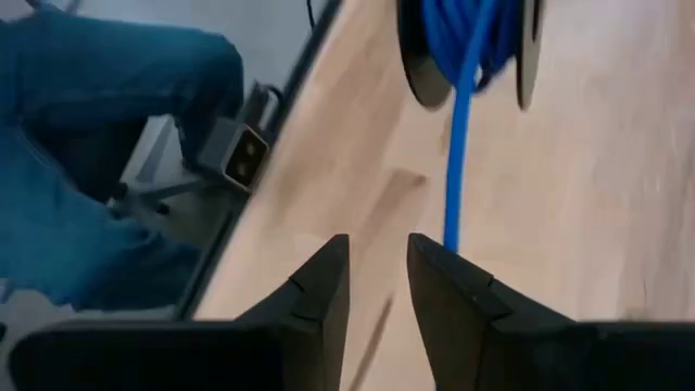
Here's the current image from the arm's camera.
> Distance the end effector must still advance to draw even with the small black spool (centimetres)?
2.9
> Looking at the image, is the small black spool situated on the gripper's left or right?
right
